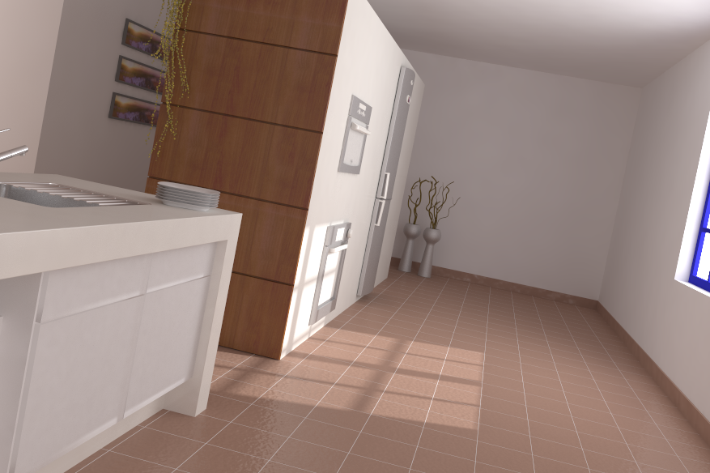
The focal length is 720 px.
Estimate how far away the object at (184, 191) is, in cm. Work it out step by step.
Edges: (156, 189), (220, 192)
Actual size: about 23.8 cm
Size in pixels = sqrt((220 - 156)^2 + (192 - 189)^2) = 64 px
Distance from the camera = focal length * actual size / size in pixels = 720 * 23.8 / 64 = 267.8 cm
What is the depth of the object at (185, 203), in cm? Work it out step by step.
Edges: (162, 201), (219, 194)
Actual size: about 21.5 cm
Size in pixels = sqrt((219 - 162)^2 + (201 - 194)^2) = 57 px
Distance from the camera = focal length * actual size / size in pixels = 720 * 21.5 / 57 = 271.6 cm
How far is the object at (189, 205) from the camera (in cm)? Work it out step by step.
Edges: (161, 202), (218, 199)
Actual size: about 21.0 cm
Size in pixels = sqrt((218 - 161)^2 + (202 - 199)^2) = 57 px
Distance from the camera = focal length * actual size / size in pixels = 720 * 21.0 / 57 = 265.3 cm
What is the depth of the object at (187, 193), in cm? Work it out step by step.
Edges: (156, 190), (218, 197)
Actual size: about 23.7 cm
Size in pixels = sqrt((218 - 156)^2 + (197 - 190)^2) = 62 px
Distance from the camera = focal length * actual size / size in pixels = 720 * 23.7 / 62 = 275.2 cm
